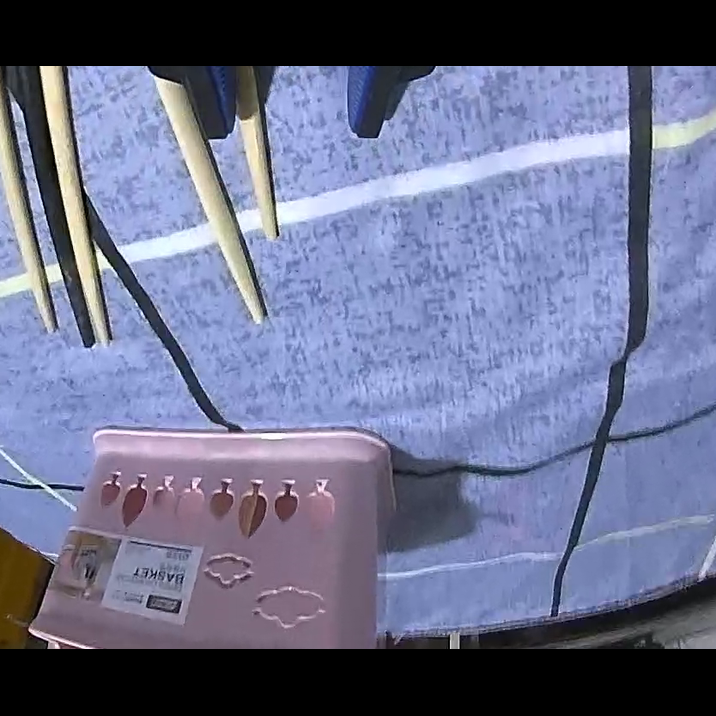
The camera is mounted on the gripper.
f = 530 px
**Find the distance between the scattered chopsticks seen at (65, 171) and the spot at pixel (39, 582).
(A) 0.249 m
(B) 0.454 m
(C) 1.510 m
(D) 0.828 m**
C

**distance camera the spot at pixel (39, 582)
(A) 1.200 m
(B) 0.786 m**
A

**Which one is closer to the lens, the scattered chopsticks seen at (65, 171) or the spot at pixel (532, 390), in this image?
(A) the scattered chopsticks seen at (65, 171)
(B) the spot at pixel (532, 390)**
A

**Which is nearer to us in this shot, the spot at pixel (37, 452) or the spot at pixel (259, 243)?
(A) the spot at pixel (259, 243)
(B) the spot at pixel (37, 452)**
A

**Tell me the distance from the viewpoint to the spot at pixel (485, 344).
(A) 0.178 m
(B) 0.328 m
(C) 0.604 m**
A

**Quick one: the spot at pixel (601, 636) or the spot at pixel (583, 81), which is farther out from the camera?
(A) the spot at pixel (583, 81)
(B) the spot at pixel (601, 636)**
B

